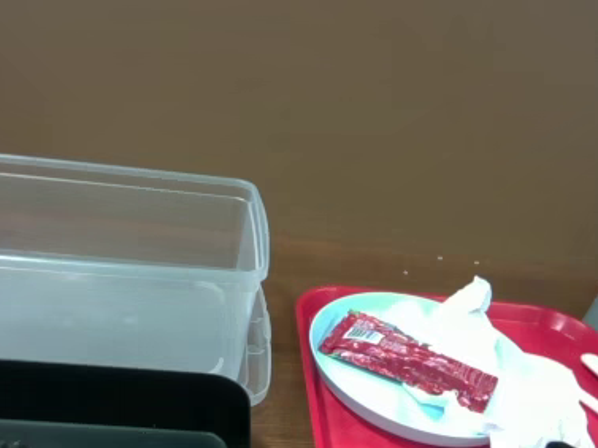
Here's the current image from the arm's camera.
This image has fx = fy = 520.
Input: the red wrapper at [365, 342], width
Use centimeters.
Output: 3.4 centimeters
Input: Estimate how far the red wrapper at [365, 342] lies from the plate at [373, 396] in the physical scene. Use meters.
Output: 0.047 meters
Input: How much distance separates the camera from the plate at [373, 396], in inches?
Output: 15.1 inches
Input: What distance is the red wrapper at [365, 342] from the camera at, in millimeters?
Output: 412 millimeters
